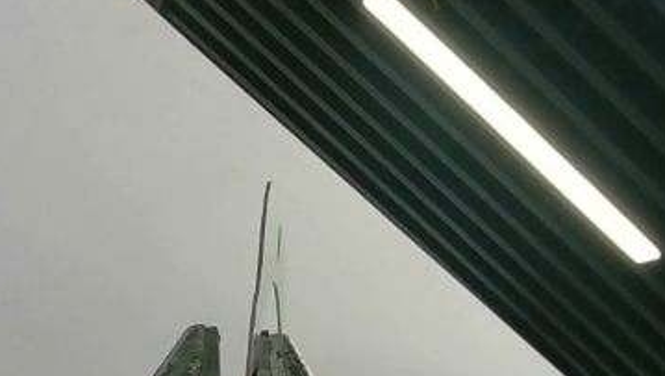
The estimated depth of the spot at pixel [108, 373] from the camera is 0.727 m.
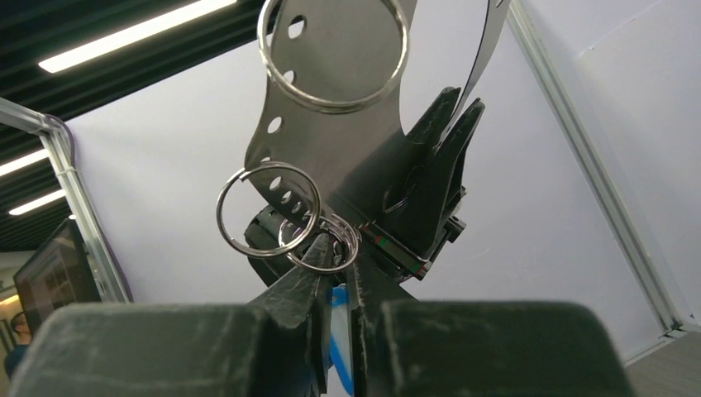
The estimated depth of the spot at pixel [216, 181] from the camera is 0.753 m.
